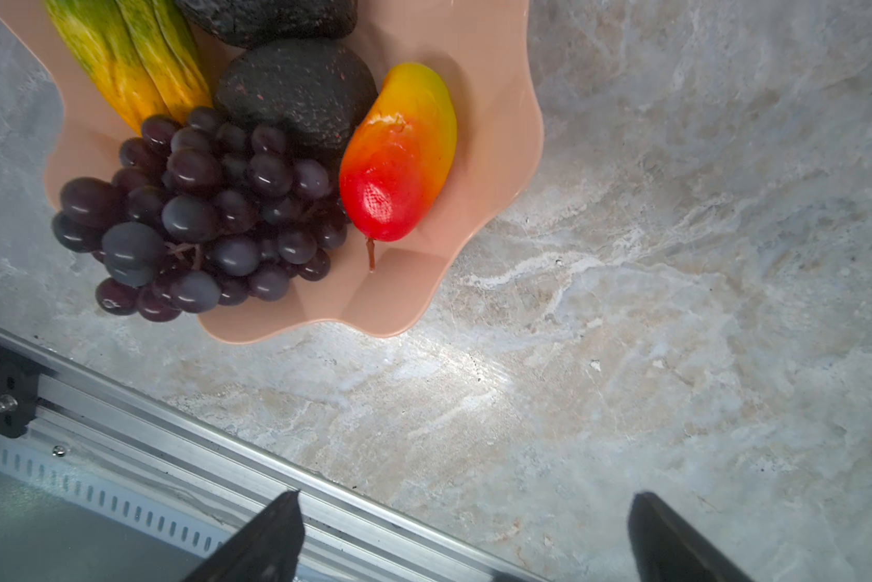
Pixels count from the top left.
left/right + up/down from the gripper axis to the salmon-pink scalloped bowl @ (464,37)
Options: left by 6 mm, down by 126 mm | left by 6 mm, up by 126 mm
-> left by 6 mm, up by 126 mm
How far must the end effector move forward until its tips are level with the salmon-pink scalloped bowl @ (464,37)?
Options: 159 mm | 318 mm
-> 159 mm
